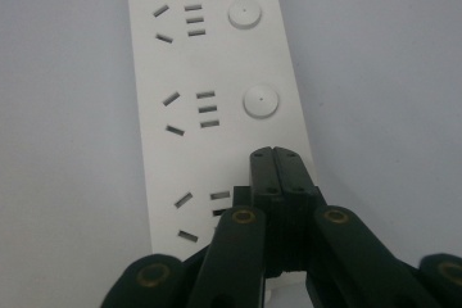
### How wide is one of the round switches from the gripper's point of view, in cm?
1.3

